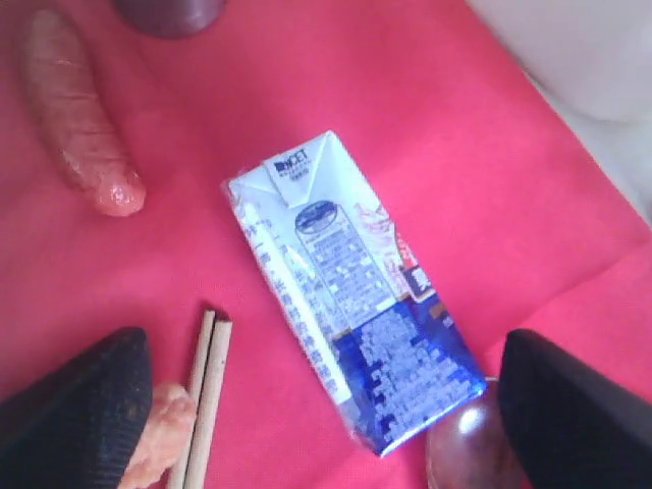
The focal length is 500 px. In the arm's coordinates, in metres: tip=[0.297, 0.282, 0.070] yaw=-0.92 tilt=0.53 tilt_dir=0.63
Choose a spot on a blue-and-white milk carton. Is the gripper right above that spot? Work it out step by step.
Blue-and-white milk carton: pixel (346, 286)
Where the gripper would land: (323, 353)
Gap right in the image: about 0.007 m
Gap up in the image: about 0.021 m
Image right, in the arm's axes = (cos(yaw), sin(yaw)) = (cos(-0.92), sin(-0.92)) = (0.606, -0.796)
Image up, in the arm's axes = (-sin(yaw), cos(yaw)) = (0.796, 0.606)
Move = gap right * image right + gap up * image up = 0.007 * (0.606, -0.796) + 0.021 * (0.796, 0.606) = (0.021, 0.007) m
New position = tip + move = (0.297, 0.282) + (0.021, 0.007) = (0.318, 0.289) m
Distance to move = sqrt(0.021^2 + 0.007^2) = 0.022 m
Lined up (within 0.02 m)? 0.022 >= 0.02, so no
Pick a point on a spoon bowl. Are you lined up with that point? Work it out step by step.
Spoon bowl: pixel (474, 452)
Where the gripper would land: (323, 353)
Gap right in the image: about 0.059 m
Gap up in the image: about -0.038 m
Image right, in the arm's axes = (cos(yaw), sin(yaw)) = (cos(-0.92), sin(-0.92)) = (0.606, -0.796)
Image up, in the arm's axes = (-sin(yaw), cos(yaw)) = (0.796, 0.606)
Move = gap right * image right + gap up * image up = 0.059 * (0.606, -0.796) + (-0.038) * (0.796, 0.606) = (0.006, -0.070) m
New position = tip + move = (0.297, 0.282) + (0.006, -0.070) = (0.303, 0.212) m
Distance to move = sqrt(0.006^2 + (-0.070)^2) = 0.070 m
Lined up (within 0.02 m)? 0.070 >= 0.02, so no
